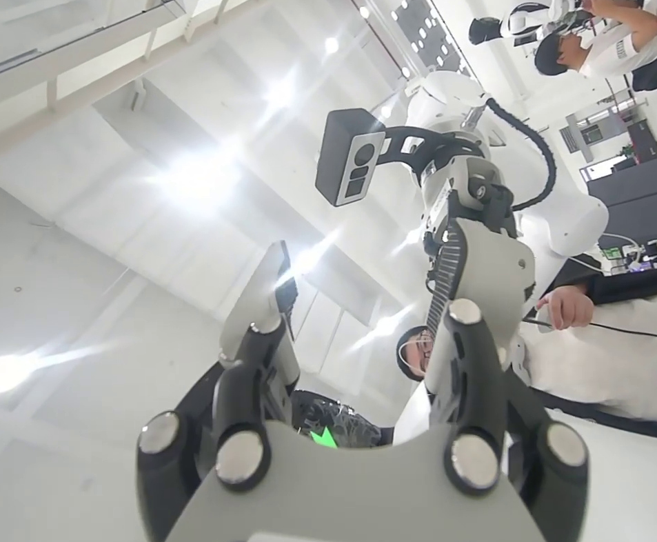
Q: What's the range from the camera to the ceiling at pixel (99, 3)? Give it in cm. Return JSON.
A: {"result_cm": 432.1}
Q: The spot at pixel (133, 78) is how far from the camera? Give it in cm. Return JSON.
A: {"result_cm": 480.8}
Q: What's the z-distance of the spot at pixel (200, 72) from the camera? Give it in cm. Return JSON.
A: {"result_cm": 549.5}
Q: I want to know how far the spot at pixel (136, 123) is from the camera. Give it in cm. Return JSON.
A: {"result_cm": 521.9}
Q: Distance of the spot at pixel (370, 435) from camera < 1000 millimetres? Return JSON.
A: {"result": true}
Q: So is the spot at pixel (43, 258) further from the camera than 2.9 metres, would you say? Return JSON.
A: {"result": true}
